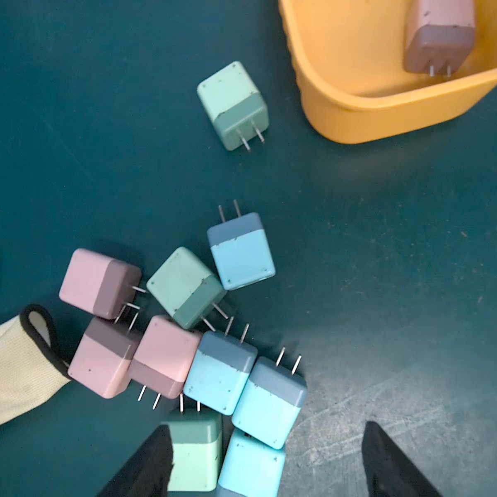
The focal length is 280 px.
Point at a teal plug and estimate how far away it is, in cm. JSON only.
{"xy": [228, 94], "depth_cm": 21.1}
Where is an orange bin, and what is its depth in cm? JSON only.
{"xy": [367, 100], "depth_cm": 15.9}
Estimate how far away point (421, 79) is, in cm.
22.3
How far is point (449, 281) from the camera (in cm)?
21.4
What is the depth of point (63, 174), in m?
0.245
